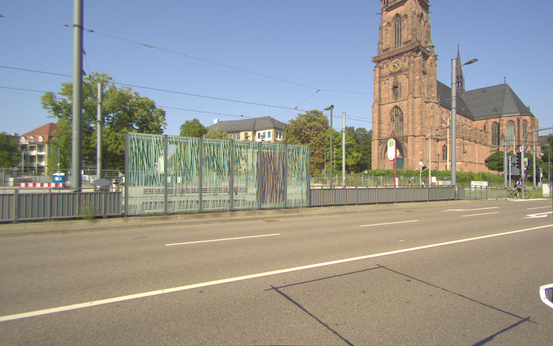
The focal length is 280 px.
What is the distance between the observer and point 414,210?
533 inches

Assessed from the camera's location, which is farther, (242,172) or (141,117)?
(141,117)

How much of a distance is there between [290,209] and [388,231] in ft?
16.3

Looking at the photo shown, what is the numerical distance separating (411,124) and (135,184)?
70.4m

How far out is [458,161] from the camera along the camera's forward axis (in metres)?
70.7

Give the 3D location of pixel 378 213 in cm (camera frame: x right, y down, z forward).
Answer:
(429, 159, 1220)

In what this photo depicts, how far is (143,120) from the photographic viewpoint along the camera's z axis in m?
61.8

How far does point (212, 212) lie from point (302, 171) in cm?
430

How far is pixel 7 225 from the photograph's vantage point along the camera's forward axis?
771cm

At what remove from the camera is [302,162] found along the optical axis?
41.3 feet

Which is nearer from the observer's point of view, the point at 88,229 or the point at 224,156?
the point at 88,229

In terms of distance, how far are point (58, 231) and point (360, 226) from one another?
28.4 feet

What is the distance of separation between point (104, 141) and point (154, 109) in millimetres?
16003

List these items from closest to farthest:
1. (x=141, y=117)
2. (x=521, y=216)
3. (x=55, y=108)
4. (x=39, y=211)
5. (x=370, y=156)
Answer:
(x=39, y=211), (x=521, y=216), (x=55, y=108), (x=141, y=117), (x=370, y=156)

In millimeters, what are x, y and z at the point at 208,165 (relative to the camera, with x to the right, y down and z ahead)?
(-2616, -365, 10658)

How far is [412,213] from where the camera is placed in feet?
39.8

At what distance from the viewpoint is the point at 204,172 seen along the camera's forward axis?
10467 millimetres

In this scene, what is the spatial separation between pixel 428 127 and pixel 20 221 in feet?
265

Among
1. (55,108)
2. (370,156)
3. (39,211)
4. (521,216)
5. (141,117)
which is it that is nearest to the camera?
(39,211)

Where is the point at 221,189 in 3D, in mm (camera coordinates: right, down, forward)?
(-2195, 506, 10836)

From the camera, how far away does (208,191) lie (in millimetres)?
10506

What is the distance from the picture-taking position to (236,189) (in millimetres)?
11187
